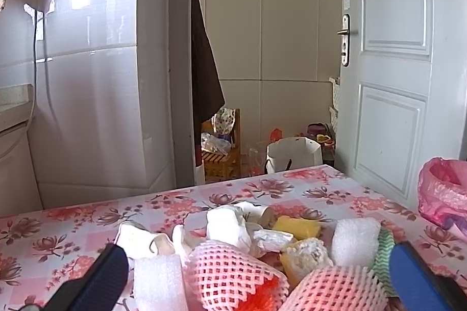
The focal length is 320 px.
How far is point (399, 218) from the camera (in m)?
0.53
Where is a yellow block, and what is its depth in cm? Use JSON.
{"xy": [304, 228], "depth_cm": 45.6}
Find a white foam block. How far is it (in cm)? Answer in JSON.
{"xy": [355, 242], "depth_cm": 36.5}
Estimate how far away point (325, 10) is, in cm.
216.4
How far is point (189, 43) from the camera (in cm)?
74.3
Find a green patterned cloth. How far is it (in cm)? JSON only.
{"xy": [386, 237], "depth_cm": 39.3}
